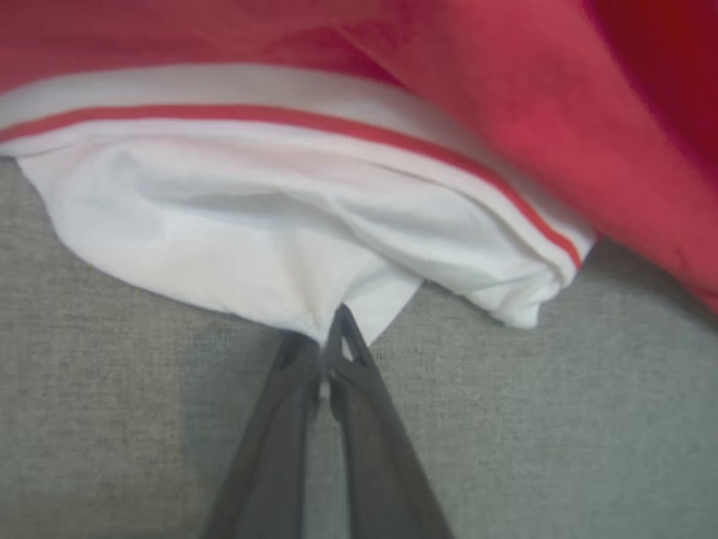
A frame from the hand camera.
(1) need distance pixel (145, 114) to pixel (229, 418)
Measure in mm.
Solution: 74
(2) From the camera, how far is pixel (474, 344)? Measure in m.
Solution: 0.113
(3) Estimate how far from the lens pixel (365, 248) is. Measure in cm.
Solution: 9.2
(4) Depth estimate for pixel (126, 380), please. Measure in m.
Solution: 0.084
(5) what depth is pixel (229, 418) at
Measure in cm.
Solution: 9.1
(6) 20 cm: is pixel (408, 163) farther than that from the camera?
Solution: no
